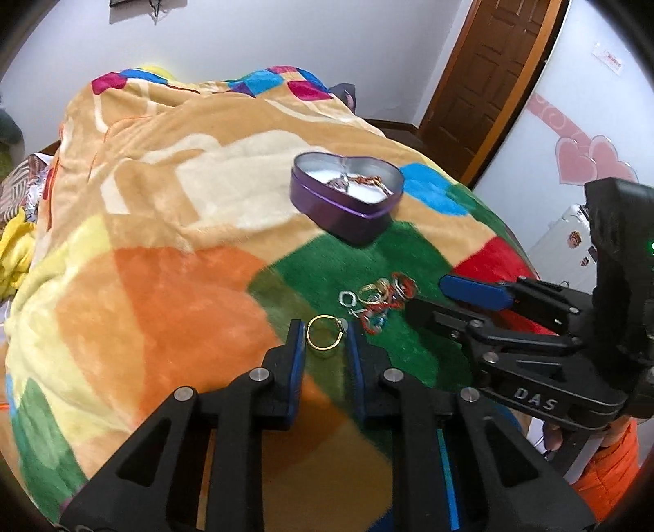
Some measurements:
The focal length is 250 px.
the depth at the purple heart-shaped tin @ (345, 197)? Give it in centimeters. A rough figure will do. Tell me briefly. 17 centimetres.
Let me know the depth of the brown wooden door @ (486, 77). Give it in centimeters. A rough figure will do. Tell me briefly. Maybe 116 centimetres.
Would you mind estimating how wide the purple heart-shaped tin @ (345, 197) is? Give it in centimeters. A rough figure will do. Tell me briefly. Around 9 centimetres across.
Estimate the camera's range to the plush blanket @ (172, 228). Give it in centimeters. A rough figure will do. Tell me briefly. Looks like 15 centimetres.
